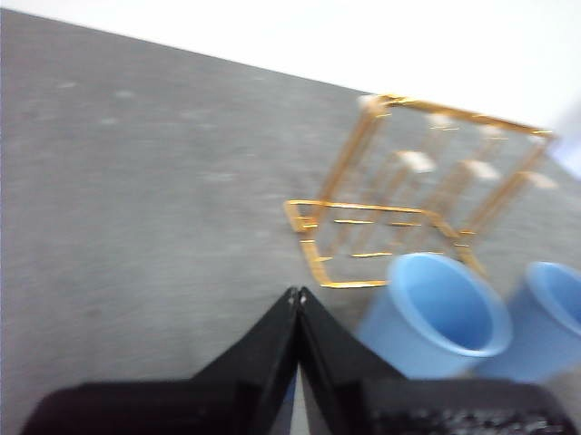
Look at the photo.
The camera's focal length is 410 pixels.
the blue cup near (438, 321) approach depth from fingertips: 16.2cm
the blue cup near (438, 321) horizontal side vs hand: Right
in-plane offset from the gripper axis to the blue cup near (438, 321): 11.2cm right / 11.9cm down
